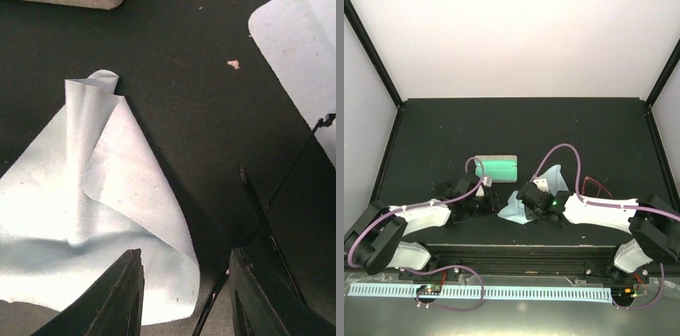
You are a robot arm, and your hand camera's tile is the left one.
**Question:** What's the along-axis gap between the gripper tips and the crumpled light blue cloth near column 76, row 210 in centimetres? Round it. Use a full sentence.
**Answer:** To be level with the crumpled light blue cloth near column 76, row 210, the gripper must still advance 5 centimeters.

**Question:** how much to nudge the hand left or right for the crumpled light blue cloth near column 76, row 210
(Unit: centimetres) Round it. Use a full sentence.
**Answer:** The horizontal offset in the image from the tool tip to the crumpled light blue cloth near column 76, row 210 is 6 centimeters to the left.

